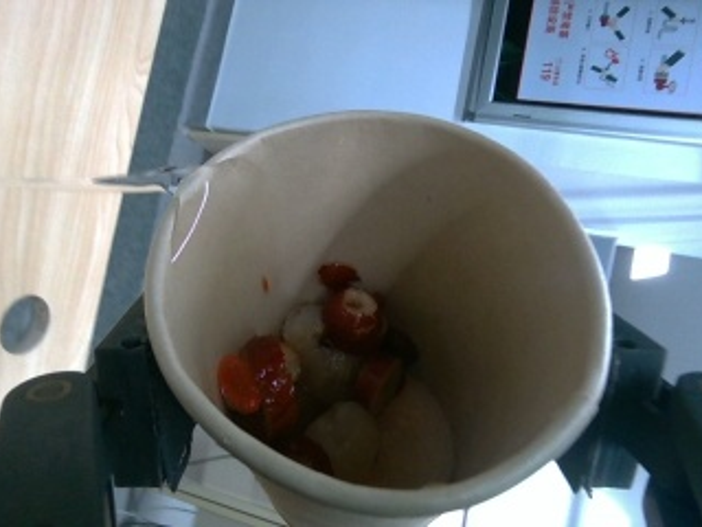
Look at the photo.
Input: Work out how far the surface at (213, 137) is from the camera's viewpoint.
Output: The surface at (213, 137) has a depth from the camera of 1596 millimetres.
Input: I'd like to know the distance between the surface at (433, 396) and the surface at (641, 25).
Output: distance from the surface at (433, 396) to the surface at (641, 25) is roughly 1572 millimetres
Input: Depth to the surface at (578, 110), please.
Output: In camera coordinates, the surface at (578, 110) has a depth of 1354 millimetres.
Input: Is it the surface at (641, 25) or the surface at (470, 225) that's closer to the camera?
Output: Depth-wise, of the surface at (641, 25) and the surface at (470, 225), the nearer is the surface at (470, 225).
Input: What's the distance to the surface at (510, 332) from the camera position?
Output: The camera is separated from the surface at (510, 332) by 98 millimetres.
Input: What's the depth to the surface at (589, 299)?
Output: Looking through the camera, the surface at (589, 299) is about 77 millimetres away.
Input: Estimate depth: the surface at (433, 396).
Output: The surface at (433, 396) appears at a camera distance of 137 millimetres.
